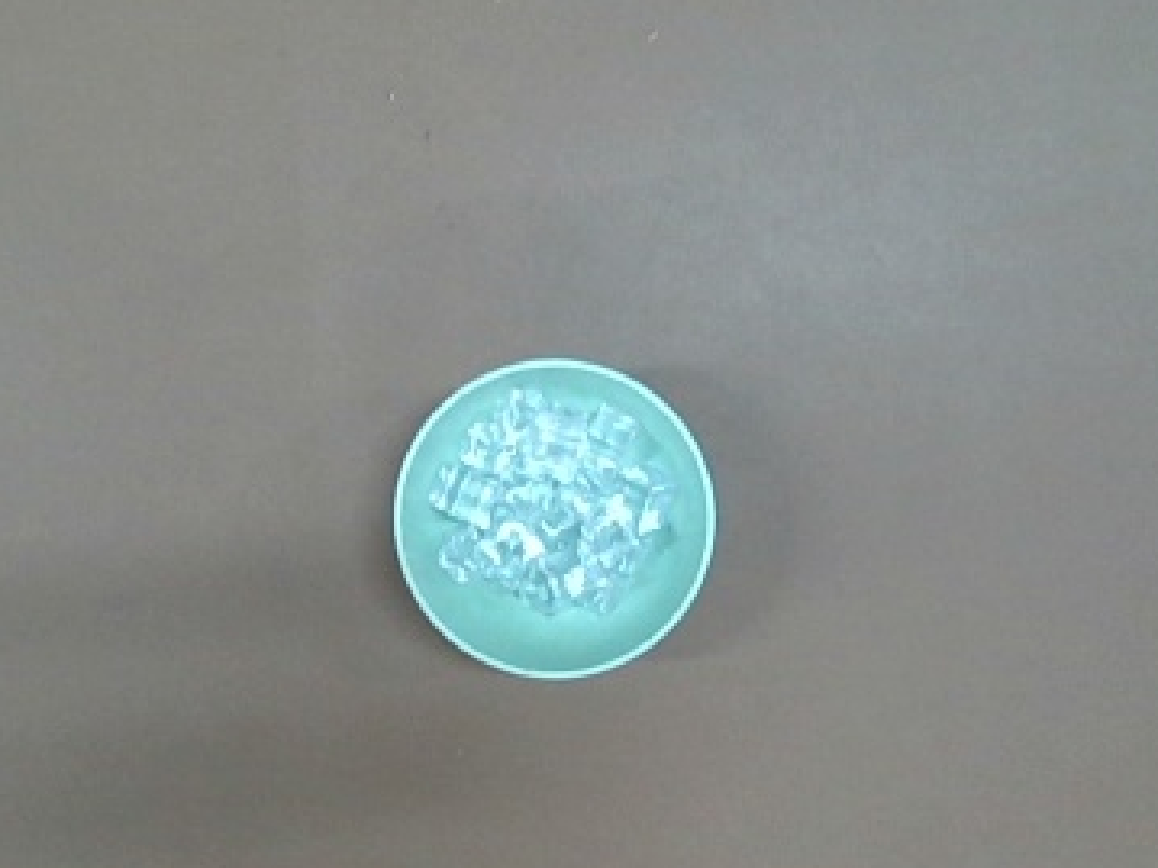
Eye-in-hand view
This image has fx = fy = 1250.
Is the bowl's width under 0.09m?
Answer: No.
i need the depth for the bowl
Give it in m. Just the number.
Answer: 0.561
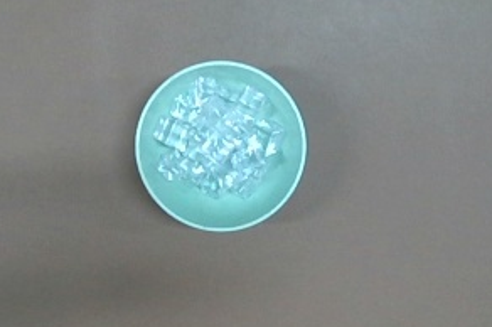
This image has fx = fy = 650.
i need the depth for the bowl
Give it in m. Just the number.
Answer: 0.538
